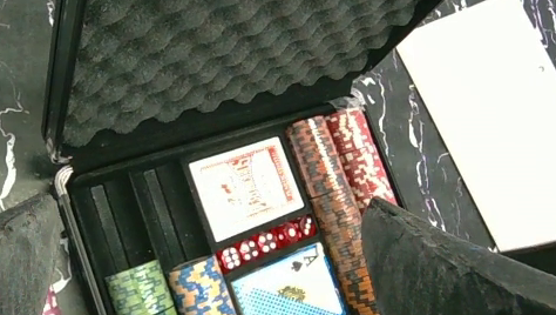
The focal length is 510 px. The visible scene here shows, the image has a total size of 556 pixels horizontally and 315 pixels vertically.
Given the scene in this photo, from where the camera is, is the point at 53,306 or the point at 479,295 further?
the point at 53,306

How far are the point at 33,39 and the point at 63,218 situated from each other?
149mm

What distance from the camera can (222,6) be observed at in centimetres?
27.8

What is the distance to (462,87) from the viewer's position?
2.061 feet

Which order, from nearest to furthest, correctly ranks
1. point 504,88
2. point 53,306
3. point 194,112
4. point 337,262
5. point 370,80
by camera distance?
point 53,306
point 194,112
point 337,262
point 370,80
point 504,88

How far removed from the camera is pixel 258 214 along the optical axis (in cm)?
42.0

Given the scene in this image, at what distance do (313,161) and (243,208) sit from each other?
0.246ft

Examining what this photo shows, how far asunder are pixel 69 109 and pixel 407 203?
0.37 metres

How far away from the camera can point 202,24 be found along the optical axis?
292 millimetres

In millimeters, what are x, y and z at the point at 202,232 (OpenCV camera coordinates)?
(-60, 58, 395)

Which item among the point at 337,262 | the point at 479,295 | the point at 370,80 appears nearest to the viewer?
the point at 479,295

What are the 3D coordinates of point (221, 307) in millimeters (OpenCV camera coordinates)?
(-41, 106, 361)

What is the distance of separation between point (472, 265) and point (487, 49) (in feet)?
2.06

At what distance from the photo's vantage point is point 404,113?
0.57m

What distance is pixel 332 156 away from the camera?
446 mm

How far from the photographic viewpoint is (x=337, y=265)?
0.44 metres

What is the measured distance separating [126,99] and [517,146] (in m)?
0.51

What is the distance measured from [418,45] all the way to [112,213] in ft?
1.35

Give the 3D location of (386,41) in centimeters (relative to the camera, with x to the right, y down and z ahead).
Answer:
(9.2, -10.0, 45.1)

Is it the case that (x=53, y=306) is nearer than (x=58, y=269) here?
Yes

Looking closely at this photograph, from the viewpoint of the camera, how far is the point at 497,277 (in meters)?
0.09

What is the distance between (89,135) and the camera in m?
0.34

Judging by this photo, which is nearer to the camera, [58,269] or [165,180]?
[58,269]
